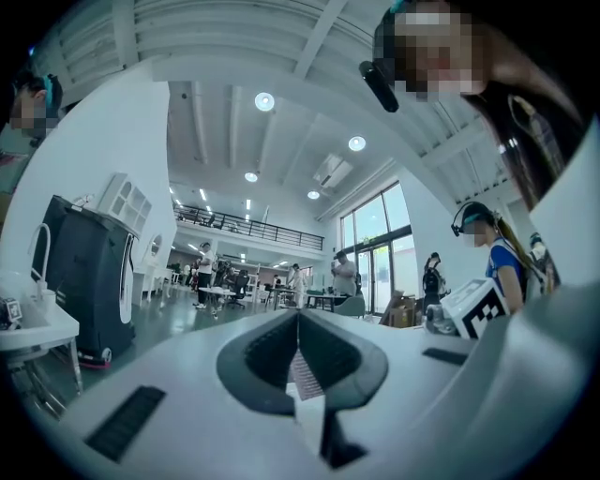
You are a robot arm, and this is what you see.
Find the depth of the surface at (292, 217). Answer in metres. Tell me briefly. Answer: About 6.97 meters from the camera.
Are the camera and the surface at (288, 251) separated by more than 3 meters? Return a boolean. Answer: True
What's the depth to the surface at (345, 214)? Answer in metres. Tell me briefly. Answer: Approximately 6.21 meters.
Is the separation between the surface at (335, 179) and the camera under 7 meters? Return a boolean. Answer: True
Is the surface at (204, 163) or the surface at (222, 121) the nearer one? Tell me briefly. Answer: Looks like the surface at (222, 121).
